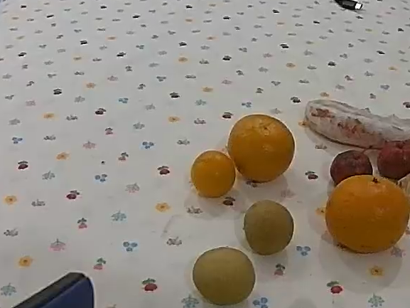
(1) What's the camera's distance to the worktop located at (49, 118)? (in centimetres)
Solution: Close to 35cm.
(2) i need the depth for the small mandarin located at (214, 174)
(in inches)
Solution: It's roughly 11in from the lens.
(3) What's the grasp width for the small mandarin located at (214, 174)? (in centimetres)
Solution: Around 3cm across.
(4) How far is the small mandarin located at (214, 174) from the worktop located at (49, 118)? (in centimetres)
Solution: Approximately 14cm.
